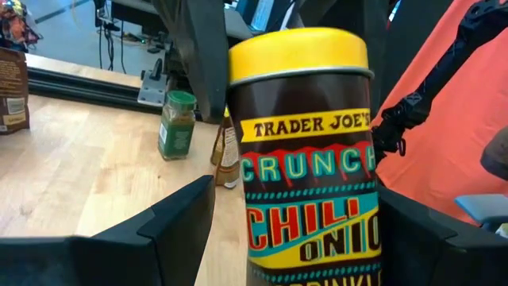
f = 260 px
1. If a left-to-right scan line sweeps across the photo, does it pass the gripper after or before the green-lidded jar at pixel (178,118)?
after
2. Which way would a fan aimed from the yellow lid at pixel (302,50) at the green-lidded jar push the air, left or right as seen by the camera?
left
